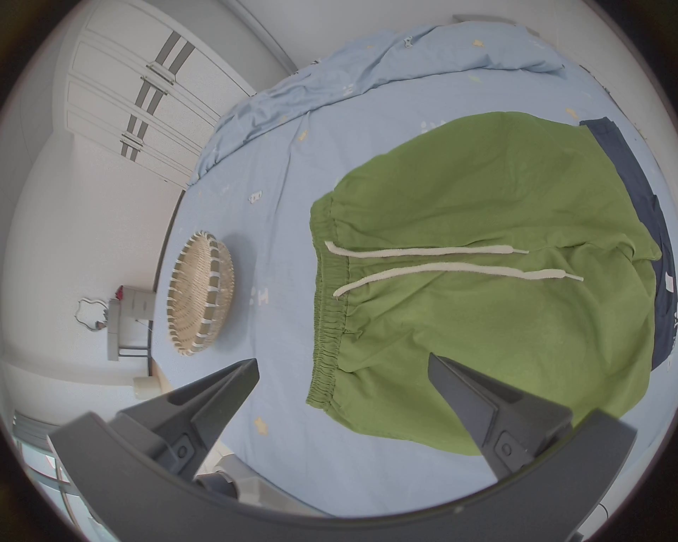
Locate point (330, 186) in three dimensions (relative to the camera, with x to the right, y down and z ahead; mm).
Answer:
(-12, -147, 299)

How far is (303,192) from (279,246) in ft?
0.366

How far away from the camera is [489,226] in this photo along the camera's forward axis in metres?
0.166

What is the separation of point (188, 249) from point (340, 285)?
0.441 m

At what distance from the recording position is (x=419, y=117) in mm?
252

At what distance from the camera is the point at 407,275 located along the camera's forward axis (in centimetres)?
18.2

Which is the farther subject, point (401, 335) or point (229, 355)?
point (229, 355)

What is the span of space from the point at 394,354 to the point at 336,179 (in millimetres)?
282

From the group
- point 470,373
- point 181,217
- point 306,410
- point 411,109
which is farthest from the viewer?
point 181,217

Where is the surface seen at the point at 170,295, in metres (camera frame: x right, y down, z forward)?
(-0.448, 0.064, 0.382)

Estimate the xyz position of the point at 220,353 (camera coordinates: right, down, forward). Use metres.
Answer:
(-0.258, 0.180, 0.339)

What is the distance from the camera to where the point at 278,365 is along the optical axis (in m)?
0.266

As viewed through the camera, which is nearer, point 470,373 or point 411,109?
point 470,373

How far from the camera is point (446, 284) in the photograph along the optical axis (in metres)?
0.165

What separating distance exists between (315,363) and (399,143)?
0.359 meters

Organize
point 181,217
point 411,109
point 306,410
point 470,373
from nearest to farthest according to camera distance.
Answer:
point 470,373
point 306,410
point 411,109
point 181,217

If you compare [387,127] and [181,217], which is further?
[181,217]

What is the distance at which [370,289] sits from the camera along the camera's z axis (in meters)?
0.196

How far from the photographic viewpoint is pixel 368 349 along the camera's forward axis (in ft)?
0.626

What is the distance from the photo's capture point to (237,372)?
2.74 inches

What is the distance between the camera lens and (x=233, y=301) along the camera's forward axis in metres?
0.344

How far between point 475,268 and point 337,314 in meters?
0.159

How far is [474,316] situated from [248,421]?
0.408m
